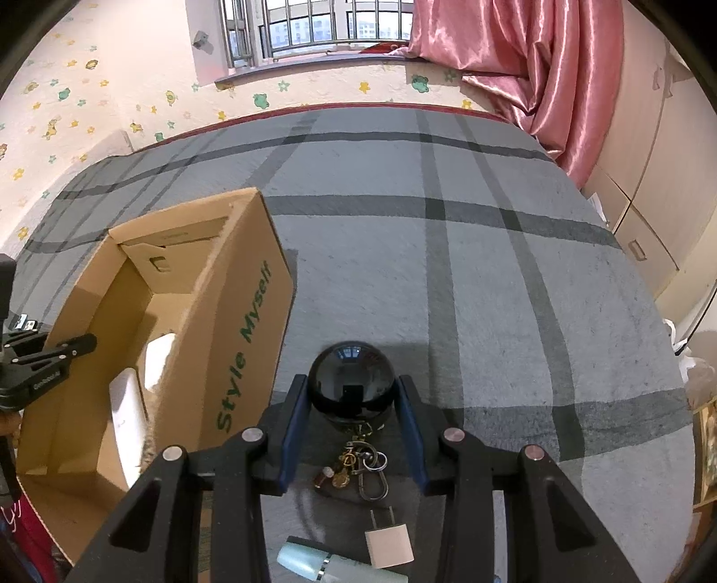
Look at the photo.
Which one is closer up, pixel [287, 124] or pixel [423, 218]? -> pixel [423, 218]
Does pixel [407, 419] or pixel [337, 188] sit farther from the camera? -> pixel [337, 188]
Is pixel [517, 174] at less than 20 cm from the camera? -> no
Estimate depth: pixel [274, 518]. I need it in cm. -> about 15.3 cm
